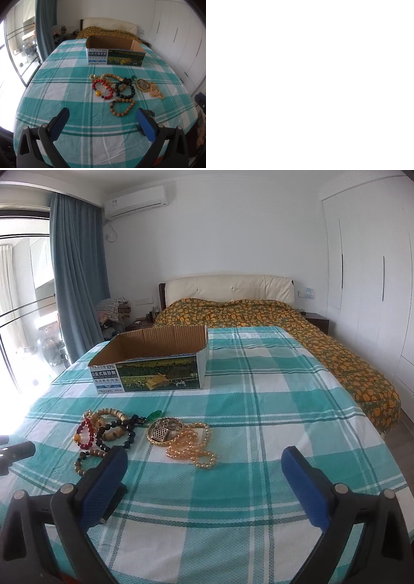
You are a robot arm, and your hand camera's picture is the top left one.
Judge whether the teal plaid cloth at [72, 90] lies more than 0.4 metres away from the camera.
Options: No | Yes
No
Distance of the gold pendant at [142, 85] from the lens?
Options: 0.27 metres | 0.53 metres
0.27 metres
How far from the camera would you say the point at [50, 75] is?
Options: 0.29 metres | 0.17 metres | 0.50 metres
0.29 metres
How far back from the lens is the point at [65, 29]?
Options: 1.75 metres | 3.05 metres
1.75 metres
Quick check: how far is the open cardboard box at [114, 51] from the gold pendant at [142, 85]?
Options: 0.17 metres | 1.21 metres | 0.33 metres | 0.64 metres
0.17 metres
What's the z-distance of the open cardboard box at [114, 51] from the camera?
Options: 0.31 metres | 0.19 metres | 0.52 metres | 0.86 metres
0.31 metres
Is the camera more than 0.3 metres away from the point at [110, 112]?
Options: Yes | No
No
